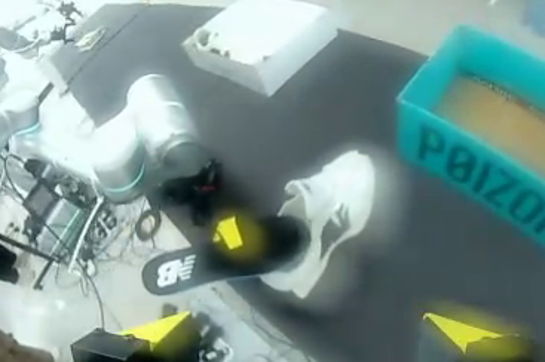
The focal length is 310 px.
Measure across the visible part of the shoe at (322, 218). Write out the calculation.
True span ≈ 26.0 cm
Edges: (301, 297), (340, 156)
Span in the image = √((340 − 301)² + (297 − 156)²) = 146 px
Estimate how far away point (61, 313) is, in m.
1.588
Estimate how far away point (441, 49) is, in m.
0.516
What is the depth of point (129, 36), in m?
1.251
